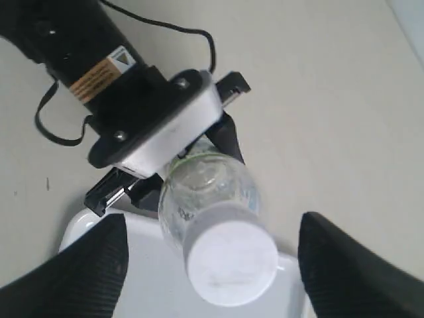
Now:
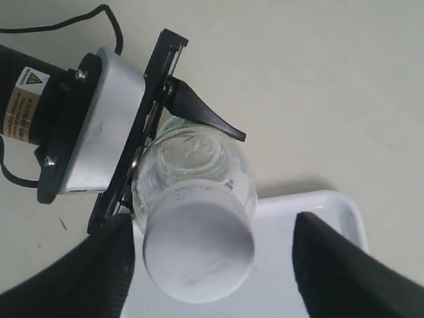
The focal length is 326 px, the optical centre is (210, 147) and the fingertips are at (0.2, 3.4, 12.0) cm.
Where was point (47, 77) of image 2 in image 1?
[133, 63]
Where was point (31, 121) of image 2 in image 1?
[102, 90]
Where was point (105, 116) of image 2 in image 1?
[183, 122]
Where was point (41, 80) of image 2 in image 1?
[128, 62]
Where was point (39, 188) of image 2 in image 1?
[96, 151]
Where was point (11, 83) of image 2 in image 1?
[103, 52]
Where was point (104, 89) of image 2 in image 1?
[195, 103]
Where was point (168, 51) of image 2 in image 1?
[230, 89]
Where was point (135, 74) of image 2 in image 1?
[217, 102]
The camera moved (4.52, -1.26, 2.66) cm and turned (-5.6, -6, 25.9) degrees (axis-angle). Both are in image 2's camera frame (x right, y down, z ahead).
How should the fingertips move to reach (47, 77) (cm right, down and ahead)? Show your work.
Match in image 1: (133, 63)
Lens distortion: small
Without the rotation = (133, 63) rotated by (5.6, 6, -25.9) degrees = (130, 67)
Parallax in x = 130 − 47 = 83 px
Pixels from centre = 130 − 210 = -80 px
Depth = (focal length × move right − pixels from centre × move ahead) ÷ parallax = (326 × 4.52 − (-80) × 2.66) ÷ 83 = (1473.52 − (-212.8)) ÷ 83 = 1686.32 ÷ 83 = 20.3 cm
Right of the camera ≈ -10.0 cm
Down from the camera ≈ -4.2 cm
Offset = (right, down, depth) − fingertips = (-10.0, -4.2, 20.3) − (0.2, 3.4, 12.0) = (-10.2, -7.6, 8.3) cm
Between the fingers? no
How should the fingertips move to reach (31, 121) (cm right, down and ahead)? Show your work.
Match in image 1: (102, 90)
Lens distortion: small
Without the rotation = (102, 90) rotated by (5.6, 6, -25.9) degrees = (116, 105)
Parallax in x = 116 − 31 = 85 px
Pixels from centre = 116 − 210 = -94 px
Depth = (focal length × move right − pixels from centre × move ahead) ÷ parallax = (326 × 4.52 − (-94) × 2.66) ÷ 85 = (1473.52 − (-250.04)) ÷ 85 = 1723.56 ÷ 85 = 20.3 cm
Right of the camera = (x − centre x) × depth ÷ focal length = (31 − 210) × 20.3 ÷ 326 = -11.1 cm
Down from the camera = (y − centre y) × depth ÷ focal length = (121 − 147) × 20.3 ÷ 326 = -1.6 cm
Offset = (right, down, depth) − fingertips = (-11.1, -1.6, 20.3) − (0.2, 3.4, 12.0) = (-11.3, -5.0, 8.3) cm
Between the fingers? no
